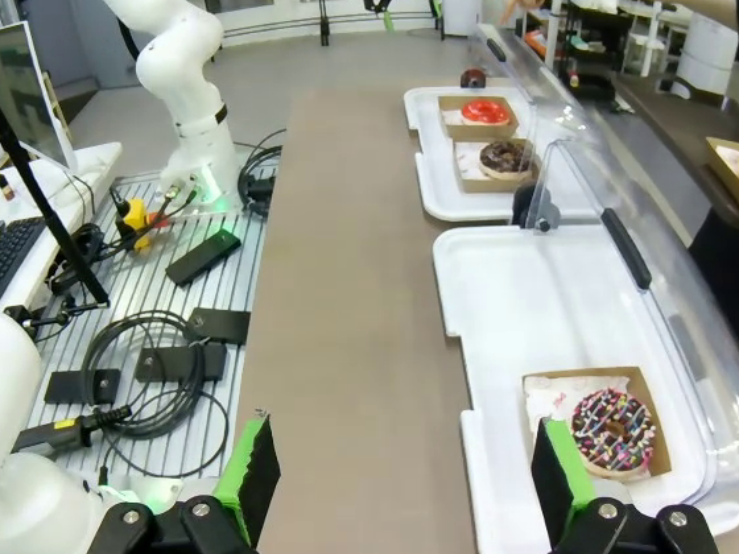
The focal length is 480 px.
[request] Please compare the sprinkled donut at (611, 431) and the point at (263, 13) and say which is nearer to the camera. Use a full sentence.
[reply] For the sprinkled donut at (611, 431) versus the point at (263, 13), closer to the camera is the sprinkled donut at (611, 431).
